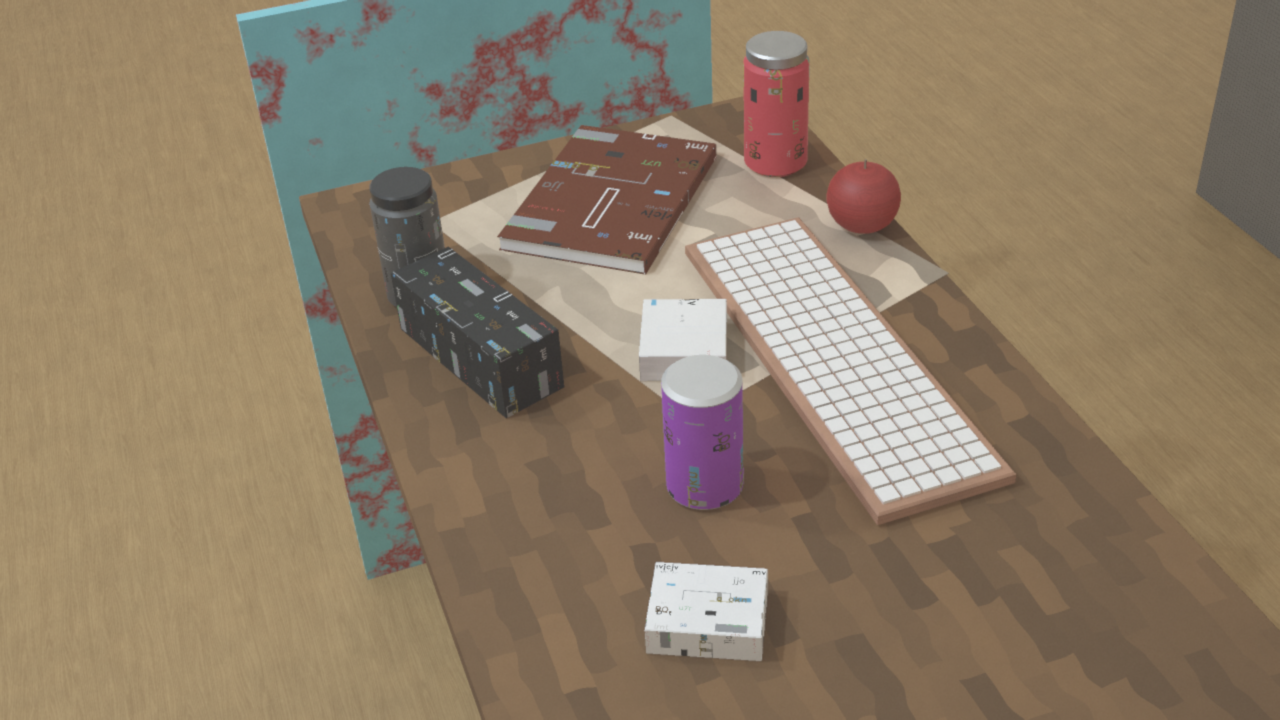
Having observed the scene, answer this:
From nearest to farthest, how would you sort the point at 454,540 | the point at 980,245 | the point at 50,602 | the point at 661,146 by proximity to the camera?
the point at 454,540 < the point at 661,146 < the point at 50,602 < the point at 980,245

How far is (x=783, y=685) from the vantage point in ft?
3.710

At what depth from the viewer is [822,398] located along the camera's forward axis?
136.1 centimetres

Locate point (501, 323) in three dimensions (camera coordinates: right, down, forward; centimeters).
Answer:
(-12.7, -3.3, 138.6)

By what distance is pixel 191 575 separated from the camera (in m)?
2.433

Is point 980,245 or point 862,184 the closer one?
point 862,184

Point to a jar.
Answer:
[776,103]

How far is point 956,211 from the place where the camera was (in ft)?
10.340

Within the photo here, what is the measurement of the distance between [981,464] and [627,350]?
1.187ft

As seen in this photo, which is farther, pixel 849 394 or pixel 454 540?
pixel 849 394

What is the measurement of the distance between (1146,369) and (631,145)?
138.1cm

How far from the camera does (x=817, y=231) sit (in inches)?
63.04

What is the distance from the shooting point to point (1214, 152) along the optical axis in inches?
120.65

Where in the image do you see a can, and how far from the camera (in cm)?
(703, 431), 122.1 cm

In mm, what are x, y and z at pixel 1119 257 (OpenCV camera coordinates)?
(949, -203, 2995)

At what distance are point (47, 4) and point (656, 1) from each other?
2.796 m

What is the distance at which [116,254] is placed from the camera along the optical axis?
3179mm

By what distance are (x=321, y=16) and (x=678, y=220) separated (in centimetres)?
54.7

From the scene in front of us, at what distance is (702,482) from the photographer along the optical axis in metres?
1.256
